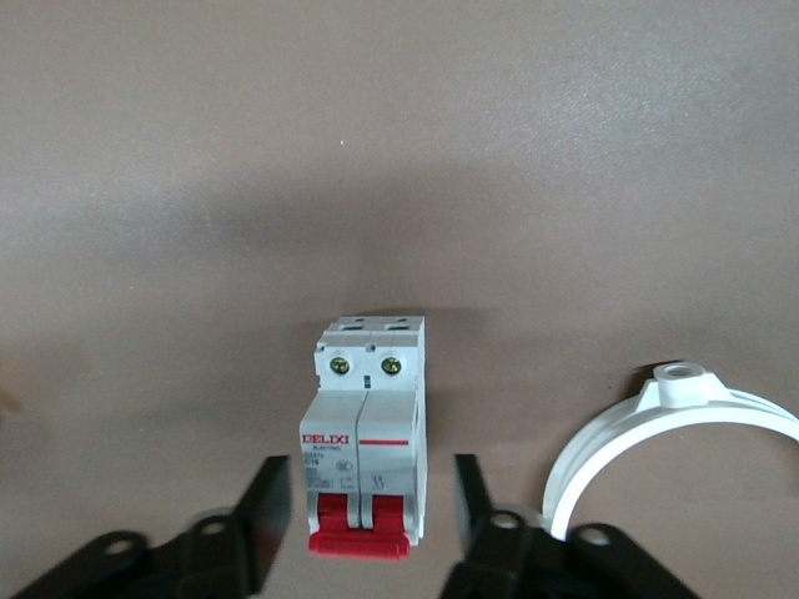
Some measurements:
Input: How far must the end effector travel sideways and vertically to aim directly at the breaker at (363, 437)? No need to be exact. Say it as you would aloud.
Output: Left zero centimetres / up two centimetres
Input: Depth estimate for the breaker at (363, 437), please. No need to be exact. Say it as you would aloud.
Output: Fifteen centimetres
